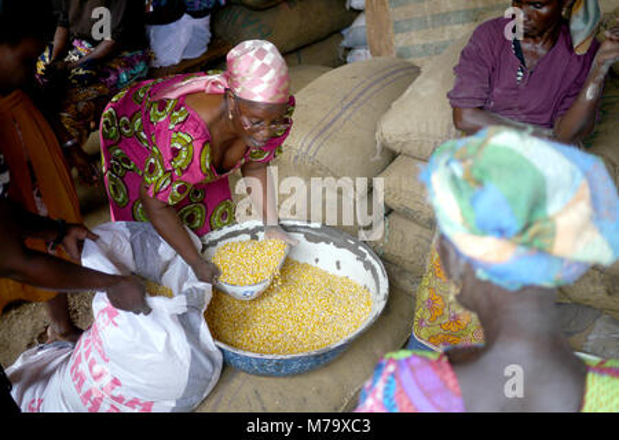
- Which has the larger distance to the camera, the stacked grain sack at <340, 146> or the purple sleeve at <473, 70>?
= stacked grain sack
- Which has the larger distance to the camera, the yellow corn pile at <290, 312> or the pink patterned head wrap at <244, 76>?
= yellow corn pile
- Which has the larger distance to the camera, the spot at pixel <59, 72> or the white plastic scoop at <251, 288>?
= spot at pixel <59, 72>
